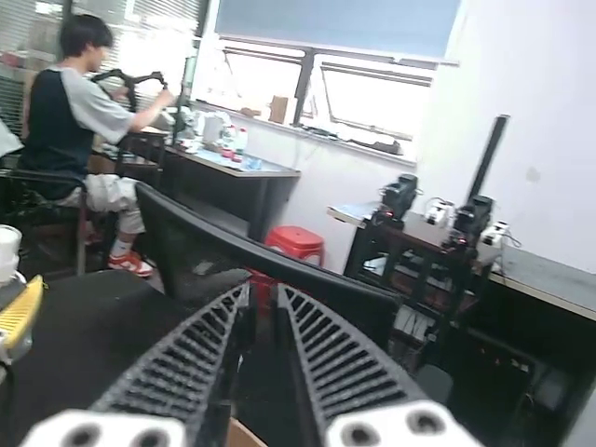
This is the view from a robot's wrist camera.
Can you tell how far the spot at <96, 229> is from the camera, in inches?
about 73.6 inches
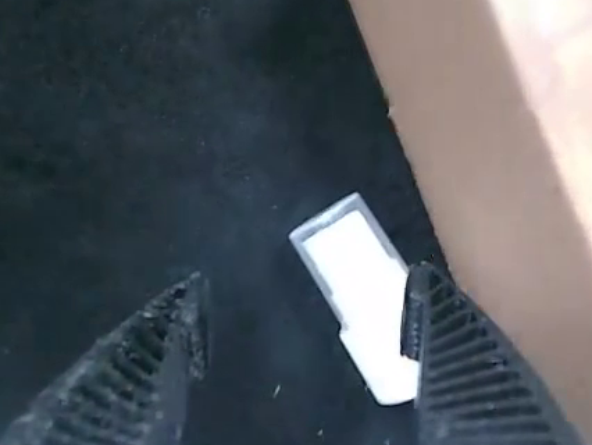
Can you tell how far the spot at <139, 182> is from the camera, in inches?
about 5.9 inches
